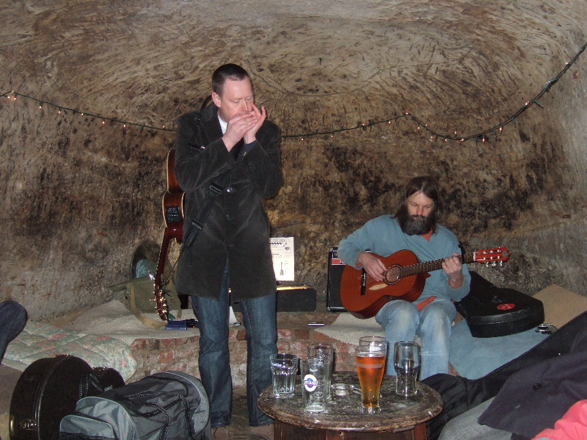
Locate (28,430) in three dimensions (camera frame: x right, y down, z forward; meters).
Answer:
(-1.04, 0.83, 2.20)

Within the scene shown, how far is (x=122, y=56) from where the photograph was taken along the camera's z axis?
12.2 feet

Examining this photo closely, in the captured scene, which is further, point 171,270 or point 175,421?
point 171,270

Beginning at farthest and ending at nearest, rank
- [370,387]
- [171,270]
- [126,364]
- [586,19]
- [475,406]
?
[171,270] > [126,364] > [586,19] > [475,406] > [370,387]

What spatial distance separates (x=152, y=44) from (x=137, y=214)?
1573 millimetres

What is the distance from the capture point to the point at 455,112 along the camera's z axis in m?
4.55

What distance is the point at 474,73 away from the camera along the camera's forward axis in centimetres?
402

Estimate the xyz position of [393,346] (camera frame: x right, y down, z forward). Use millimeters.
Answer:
(511, 647, 2861)

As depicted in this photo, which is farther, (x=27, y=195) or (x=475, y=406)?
(x=27, y=195)

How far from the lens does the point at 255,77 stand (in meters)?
4.52

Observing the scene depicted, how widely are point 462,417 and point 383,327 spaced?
165cm

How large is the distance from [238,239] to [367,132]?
119 inches

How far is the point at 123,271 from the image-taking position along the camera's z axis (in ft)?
15.2

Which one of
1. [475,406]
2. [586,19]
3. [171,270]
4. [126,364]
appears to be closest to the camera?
[475,406]

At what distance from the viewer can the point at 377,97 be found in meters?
4.84

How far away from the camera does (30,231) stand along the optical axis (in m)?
3.71

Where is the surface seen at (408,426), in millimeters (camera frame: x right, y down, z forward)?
(315, 565, 1534)

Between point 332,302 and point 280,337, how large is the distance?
652 millimetres

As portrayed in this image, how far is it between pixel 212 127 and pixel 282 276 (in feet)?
9.40

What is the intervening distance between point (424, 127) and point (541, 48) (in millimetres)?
1581

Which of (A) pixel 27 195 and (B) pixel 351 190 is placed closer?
(A) pixel 27 195

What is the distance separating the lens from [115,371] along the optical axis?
2596 millimetres

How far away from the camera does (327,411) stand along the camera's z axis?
161 cm
